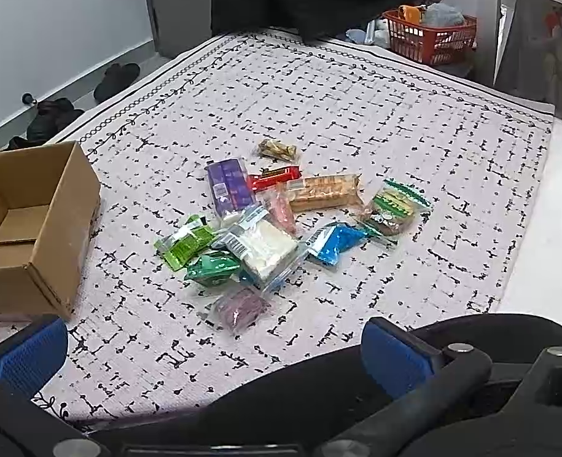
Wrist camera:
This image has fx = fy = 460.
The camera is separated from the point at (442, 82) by 28.0 inches.
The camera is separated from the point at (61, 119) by 55.0 inches.
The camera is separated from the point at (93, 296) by 17.9 inches.
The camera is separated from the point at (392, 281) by 17.6 inches.
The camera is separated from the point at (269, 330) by 16.2 inches.
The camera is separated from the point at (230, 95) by 27.8 inches.
